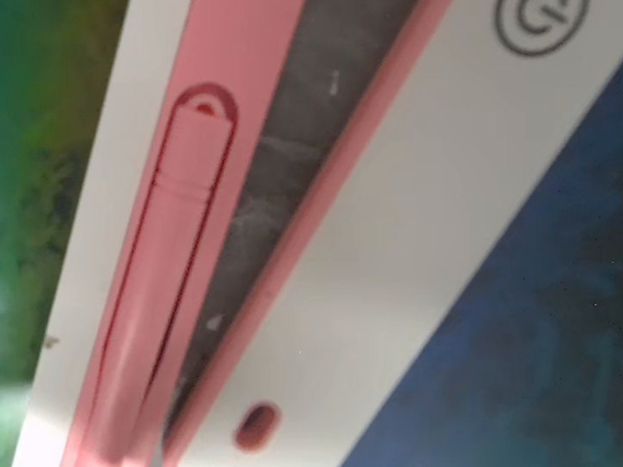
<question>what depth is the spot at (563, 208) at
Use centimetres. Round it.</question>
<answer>11 cm</answer>
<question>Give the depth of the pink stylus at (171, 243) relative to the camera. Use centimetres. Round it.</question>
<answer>9 cm</answer>
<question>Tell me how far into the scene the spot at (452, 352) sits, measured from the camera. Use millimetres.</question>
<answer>115 mm</answer>
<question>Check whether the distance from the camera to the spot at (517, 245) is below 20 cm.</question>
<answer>Yes</answer>
